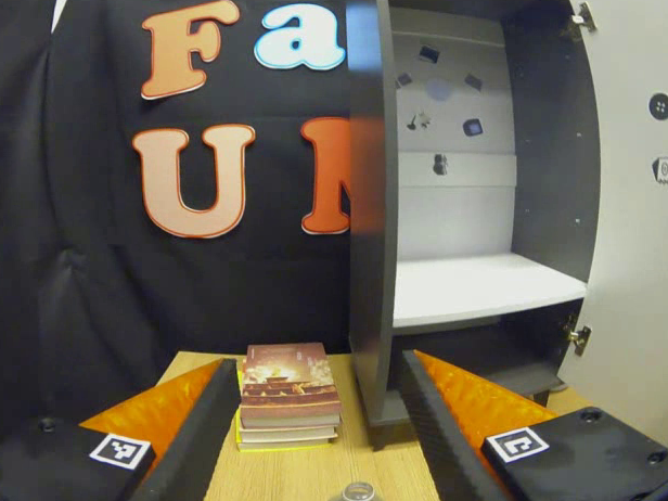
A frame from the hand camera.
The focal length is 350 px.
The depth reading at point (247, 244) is eighty-six centimetres.
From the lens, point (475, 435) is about nine centimetres away.
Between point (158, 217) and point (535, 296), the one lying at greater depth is point (158, 217).
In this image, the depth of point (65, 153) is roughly seventy-one centimetres.
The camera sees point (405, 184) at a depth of sixty-six centimetres.
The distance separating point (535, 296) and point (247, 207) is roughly sixty-seven centimetres.
